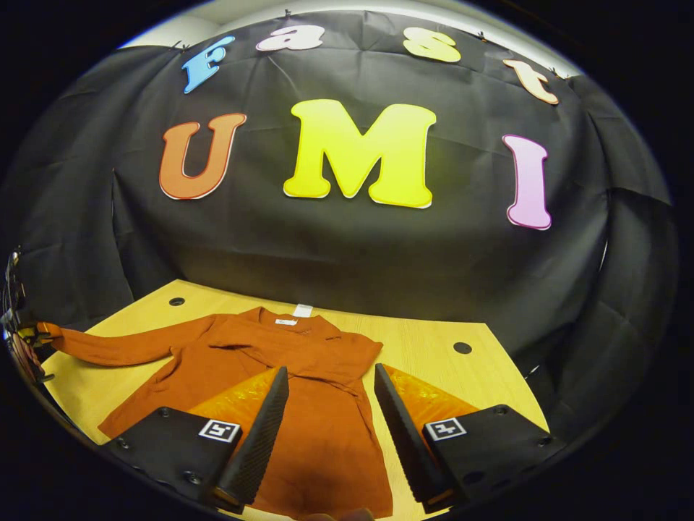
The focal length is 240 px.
In terms of distance to the camera, between the pale wooden table at [440, 361] and the rust-orange long-sleeved garment at [316, 433] the larger belongs to the pale wooden table.
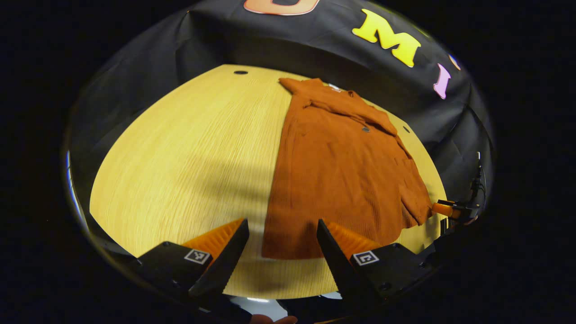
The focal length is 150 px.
In terms of distance to the camera, between point [352, 177] and the wooden table at [180, 157] the larger belongs to point [352, 177].
